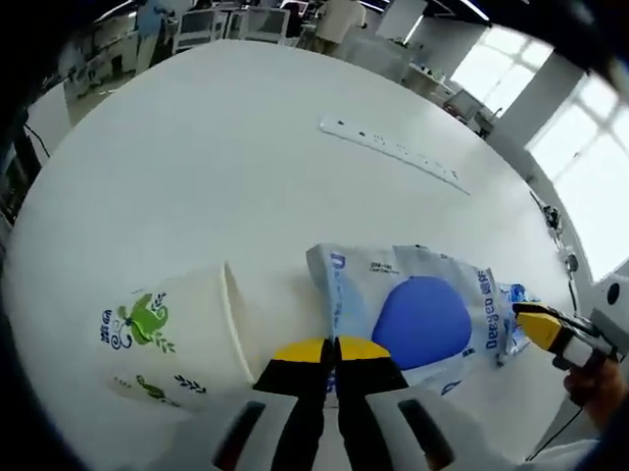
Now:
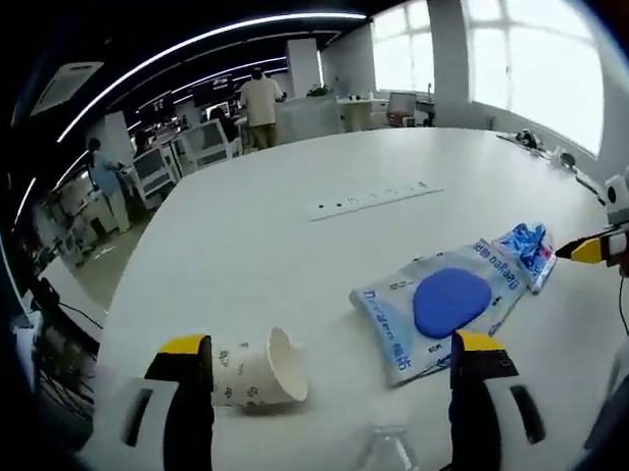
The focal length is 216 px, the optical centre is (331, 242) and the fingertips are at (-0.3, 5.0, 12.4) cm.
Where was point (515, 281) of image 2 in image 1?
[494, 341]
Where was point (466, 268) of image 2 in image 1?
[460, 293]
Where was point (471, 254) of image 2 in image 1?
[472, 279]
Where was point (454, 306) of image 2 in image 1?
[427, 333]
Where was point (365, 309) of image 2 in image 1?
[324, 280]
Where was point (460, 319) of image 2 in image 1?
[424, 355]
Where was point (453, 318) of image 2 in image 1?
[418, 350]
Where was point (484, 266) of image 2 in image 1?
[477, 303]
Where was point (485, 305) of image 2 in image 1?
[456, 350]
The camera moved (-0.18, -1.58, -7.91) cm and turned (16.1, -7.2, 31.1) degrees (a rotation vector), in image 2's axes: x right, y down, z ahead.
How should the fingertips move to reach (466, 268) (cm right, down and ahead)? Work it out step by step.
In image 1: (460, 293)
Lens distortion: significant, but it mostly cancels in the depth
Corrected for the turn = (460, 293) rotated by (-16.1, 7.2, -31.1) degrees = (536, 270)
Shift in x = 536 - 466 = 70 px
Pixels from centre = 536 - 331 = 205 px
Depth = (focal length × move right - pixels from centre × move ahead) / shift = (216 × (-0.18) - 205 × (-7.91)) / 70 = (-38.88 - (-1621.55)) / 70 = 1582.67 / 70 = 22.6 cm
Right of the camera ≈ 16.5 cm
Down from the camera ≈ 3.2 cm
From the fingertips = (right, down, depth) - fingertips = (16.5, 3.2, 22.6) - (-0.3, 5.0, 12.4) = (16.8, -1.8, 10.2) cm
Between the fingers? no
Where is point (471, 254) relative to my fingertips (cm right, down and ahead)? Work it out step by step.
In image 1: (472, 279)
Lens distortion: significant, but it mostly cancels in the depth
Corrected for the turn = (472, 279) rotated by (-16.1, 7.2, -31.1) degrees = (536, 249)
Shift in x = 536 - 471 = 65 px
Pixels from centre = 536 - 331 = 205 px
Depth = (focal length × move right - pixels from centre × move ahead) / shift = (216 × (-0.18) - 205 × (-7.91)) / 65 = (-38.88 - (-1621.55)) / 65 = 1582.67 / 65 = 24.3 cm
Right of the camera ≈ 18.5 cm
Down from the camera ≈ 1.6 cm
From the fingertips = (right, down, depth) - fingertips = (18.5, 1.6, 24.3) - (-0.3, 5.0, 12.4) = (18.8, -3.4, 11.9) cm
Between the fingers? no
